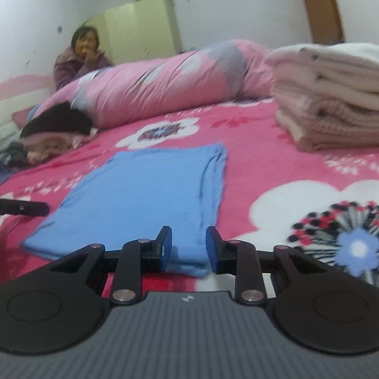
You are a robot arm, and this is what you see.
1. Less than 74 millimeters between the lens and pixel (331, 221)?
no
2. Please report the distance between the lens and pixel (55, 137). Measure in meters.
0.66 meters
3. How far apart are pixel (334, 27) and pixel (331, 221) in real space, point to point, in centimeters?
208 centimeters
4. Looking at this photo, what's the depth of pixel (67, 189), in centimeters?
37 centimeters
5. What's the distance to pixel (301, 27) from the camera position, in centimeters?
176 centimeters
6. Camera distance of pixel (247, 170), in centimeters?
30 centimeters
